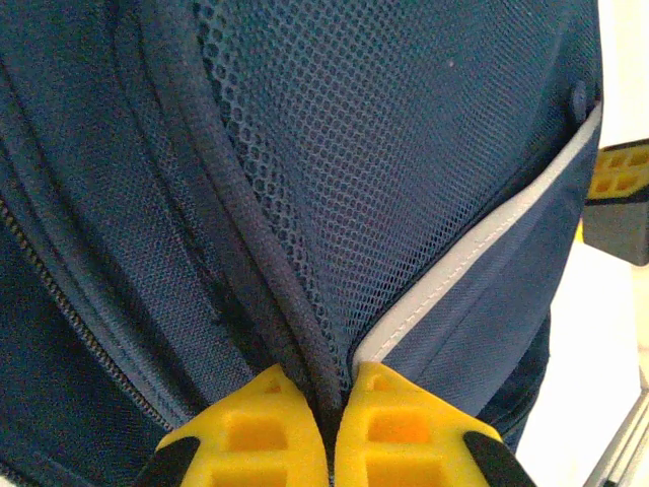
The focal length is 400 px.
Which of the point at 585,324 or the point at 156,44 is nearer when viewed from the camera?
the point at 156,44

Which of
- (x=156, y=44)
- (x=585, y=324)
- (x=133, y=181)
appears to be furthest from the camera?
(x=585, y=324)

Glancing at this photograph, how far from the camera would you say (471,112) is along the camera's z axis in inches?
4.53

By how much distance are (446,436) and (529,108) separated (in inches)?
4.57

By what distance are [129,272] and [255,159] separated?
0.053m

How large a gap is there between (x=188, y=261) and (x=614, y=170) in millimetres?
234

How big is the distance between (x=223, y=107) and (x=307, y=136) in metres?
0.019

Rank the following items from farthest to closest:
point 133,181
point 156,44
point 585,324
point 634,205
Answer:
1. point 585,324
2. point 634,205
3. point 133,181
4. point 156,44

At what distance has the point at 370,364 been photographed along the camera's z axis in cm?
8.8

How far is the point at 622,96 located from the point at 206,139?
0.651 meters

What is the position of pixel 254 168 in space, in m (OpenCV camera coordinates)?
(-0.013, -0.013, 0.071)

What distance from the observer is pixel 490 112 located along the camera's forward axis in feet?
0.394

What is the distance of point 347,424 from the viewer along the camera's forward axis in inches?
2.62

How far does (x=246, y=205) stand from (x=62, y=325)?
0.273ft

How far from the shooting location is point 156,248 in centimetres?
10.2

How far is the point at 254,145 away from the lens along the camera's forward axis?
7.1 cm

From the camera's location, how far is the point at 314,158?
0.083m

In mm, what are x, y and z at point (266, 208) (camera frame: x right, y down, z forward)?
(-11, -6, 73)

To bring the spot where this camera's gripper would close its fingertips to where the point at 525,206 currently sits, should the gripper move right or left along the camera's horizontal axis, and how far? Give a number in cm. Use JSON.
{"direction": "right", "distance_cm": 6.5}

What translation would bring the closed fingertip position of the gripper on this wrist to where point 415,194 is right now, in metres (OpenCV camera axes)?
(0.022, -0.048, 0.010)

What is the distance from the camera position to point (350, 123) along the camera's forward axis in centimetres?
8.7

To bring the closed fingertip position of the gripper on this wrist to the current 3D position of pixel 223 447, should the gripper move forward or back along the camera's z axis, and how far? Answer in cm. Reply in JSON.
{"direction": "back", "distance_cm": 3.3}

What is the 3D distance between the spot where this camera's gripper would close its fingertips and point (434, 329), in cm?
3.5

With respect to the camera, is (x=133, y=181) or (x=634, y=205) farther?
(x=634, y=205)

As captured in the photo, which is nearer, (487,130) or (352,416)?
(352,416)

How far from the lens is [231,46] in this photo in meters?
0.069

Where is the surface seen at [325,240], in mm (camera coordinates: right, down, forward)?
(0, 0, 85)
